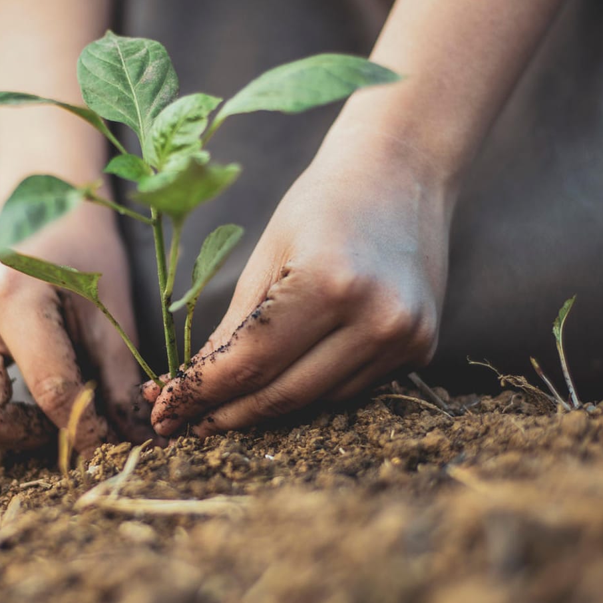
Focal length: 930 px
| the plant sprout seen at (x=160, y=164) → the green leaf seen at (x=306, y=84) length | 7 cm |
| the plant sprout seen at (x=160, y=164) camera range | 36 cm |
| the green leaf seen at (x=306, y=84) distance from viewpoint | 31 cm |
| the surface at (x=275, y=370) ↔ the surface at (x=519, y=307) distance | 19 cm |
| camera proximity the surface at (x=519, y=307) vs the surface at (x=444, y=16) | the surface at (x=444, y=16) |
